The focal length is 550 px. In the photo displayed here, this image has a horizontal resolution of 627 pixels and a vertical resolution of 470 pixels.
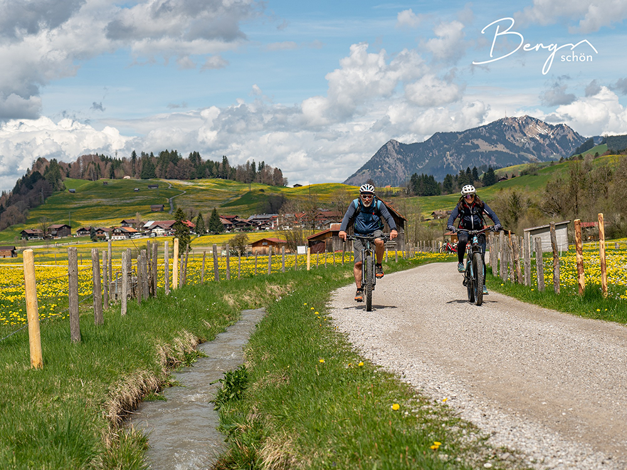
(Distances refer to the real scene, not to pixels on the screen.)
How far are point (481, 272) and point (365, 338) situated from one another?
15.6 feet

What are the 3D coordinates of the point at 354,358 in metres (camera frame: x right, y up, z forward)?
(0.61, -1.83, 8.22)

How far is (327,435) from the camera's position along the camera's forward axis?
564cm

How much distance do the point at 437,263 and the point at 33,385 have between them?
43.9m

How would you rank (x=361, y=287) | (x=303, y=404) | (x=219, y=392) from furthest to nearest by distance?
(x=361, y=287)
(x=219, y=392)
(x=303, y=404)

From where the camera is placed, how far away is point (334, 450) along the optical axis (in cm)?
535

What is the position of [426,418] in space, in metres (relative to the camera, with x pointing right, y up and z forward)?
(1.12, -1.81, 5.47)

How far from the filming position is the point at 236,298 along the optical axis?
2120 centimetres

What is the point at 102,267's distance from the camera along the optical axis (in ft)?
48.9

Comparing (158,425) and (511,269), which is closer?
(158,425)

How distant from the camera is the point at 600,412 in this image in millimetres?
5305

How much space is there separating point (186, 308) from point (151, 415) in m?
7.58

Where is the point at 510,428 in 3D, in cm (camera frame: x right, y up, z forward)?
(179, -177, 505)

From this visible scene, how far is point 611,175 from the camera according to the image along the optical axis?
77.0 m

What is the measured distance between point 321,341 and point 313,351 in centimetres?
67

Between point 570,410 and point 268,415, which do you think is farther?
point 268,415

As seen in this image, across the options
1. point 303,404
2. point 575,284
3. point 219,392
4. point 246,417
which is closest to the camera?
point 303,404

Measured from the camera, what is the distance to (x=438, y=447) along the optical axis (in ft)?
15.4

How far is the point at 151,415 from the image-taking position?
8773mm

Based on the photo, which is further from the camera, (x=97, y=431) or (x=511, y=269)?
(x=511, y=269)

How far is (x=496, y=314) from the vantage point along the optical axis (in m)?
11.8

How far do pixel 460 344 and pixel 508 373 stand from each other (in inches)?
72.6

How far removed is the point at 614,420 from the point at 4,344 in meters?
10.7
